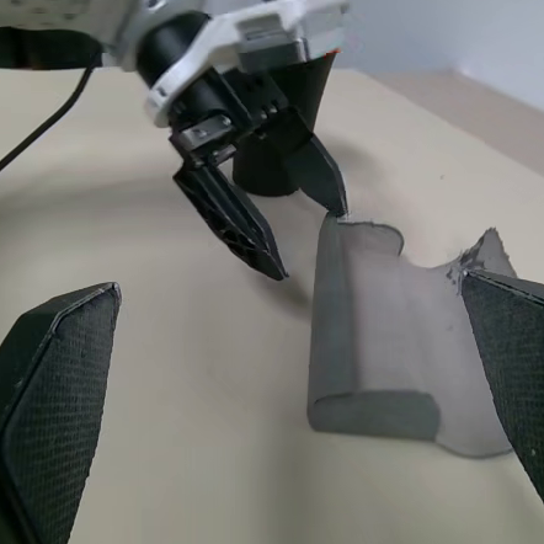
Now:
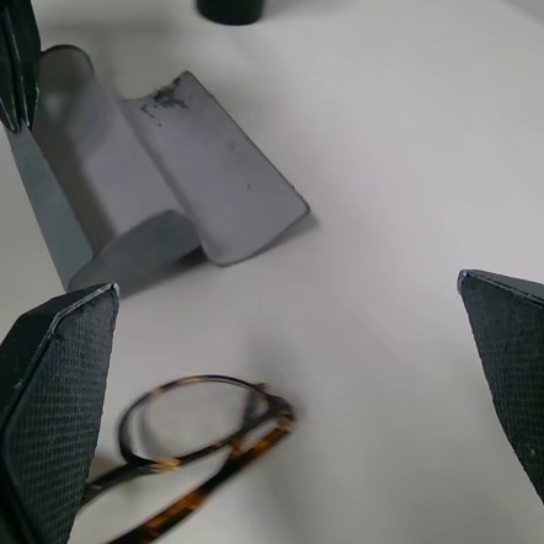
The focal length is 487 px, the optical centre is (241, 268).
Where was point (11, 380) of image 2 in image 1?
on the gripper
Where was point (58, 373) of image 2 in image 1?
on the gripper
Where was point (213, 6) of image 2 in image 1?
[259, 175]
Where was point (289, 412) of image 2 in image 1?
out of view
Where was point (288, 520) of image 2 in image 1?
out of view
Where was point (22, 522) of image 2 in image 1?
on the gripper
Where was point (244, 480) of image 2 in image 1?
out of view
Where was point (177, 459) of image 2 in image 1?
out of view
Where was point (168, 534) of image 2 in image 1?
out of view
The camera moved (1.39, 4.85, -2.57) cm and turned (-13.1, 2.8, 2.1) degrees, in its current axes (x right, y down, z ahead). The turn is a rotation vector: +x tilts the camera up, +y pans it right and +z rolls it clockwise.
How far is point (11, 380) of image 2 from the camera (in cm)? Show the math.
Same point in image 1: it moves with the camera, so can't triangulate
Estimated depth ≈ 6.3 cm
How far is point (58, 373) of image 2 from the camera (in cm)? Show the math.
Same point in image 1: it moves with the camera, so can't triangulate
Estimated depth ≈ 7.1 cm
